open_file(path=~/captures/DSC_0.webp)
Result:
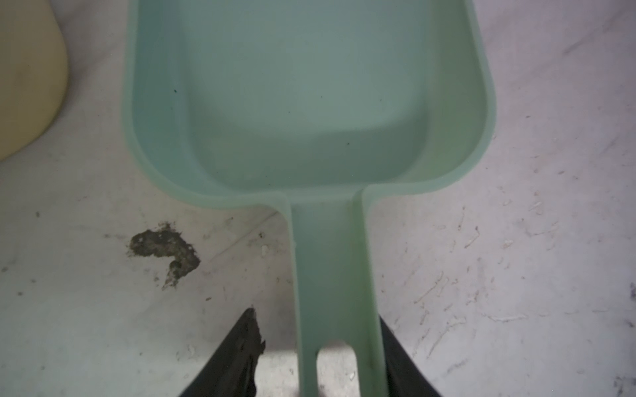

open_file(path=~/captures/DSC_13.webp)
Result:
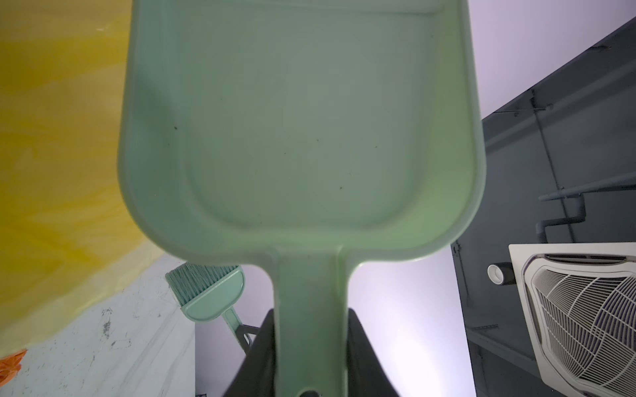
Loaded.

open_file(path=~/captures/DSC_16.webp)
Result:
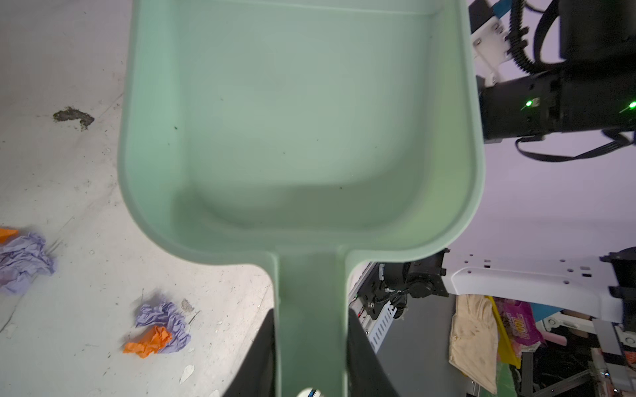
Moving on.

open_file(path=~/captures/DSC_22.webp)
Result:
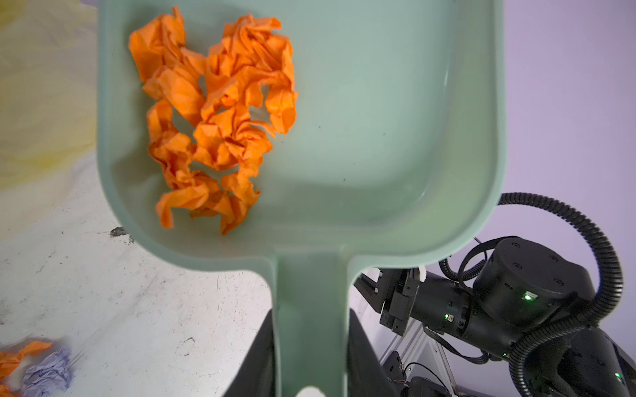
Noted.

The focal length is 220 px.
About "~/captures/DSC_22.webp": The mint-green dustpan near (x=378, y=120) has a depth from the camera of 4.0 inches.
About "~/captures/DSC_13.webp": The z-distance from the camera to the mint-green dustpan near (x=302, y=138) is 4.3 inches.
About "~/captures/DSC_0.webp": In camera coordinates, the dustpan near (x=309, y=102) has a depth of 4.4 inches.
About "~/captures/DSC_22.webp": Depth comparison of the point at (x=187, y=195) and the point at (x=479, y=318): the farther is the point at (x=479, y=318).
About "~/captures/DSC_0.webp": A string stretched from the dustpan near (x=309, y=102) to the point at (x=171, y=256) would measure 3.8 inches.
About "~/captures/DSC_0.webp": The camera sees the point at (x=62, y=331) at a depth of 4.0 inches.
